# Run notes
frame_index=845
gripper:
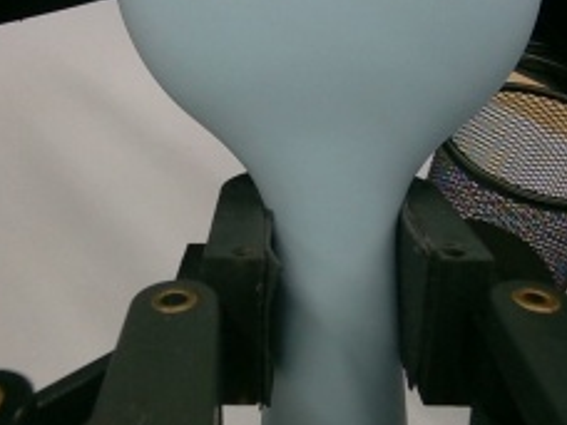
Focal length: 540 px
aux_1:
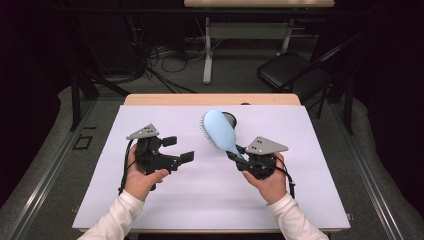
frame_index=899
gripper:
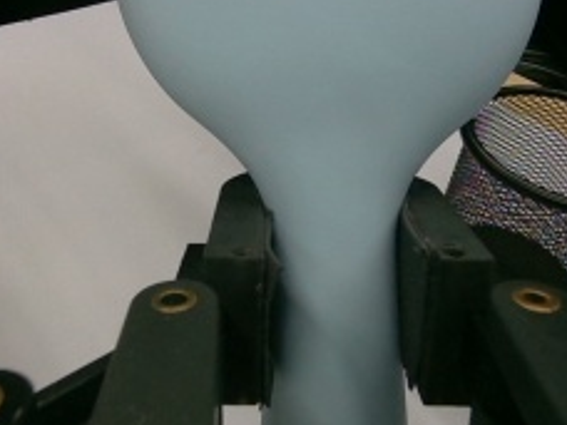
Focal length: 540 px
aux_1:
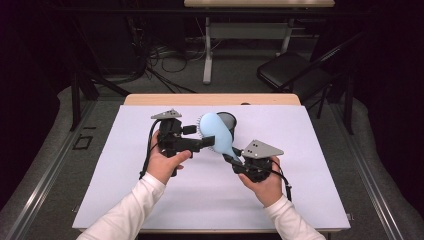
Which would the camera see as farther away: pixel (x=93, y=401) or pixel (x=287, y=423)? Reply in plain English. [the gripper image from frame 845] Pixel (x=287, y=423) is further away.
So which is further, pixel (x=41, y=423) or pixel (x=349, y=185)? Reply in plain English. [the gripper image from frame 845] It's pixel (x=349, y=185).
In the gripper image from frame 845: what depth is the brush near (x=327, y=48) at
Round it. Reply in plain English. Estimated at 3 inches.
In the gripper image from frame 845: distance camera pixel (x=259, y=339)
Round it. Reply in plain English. About 3 inches.
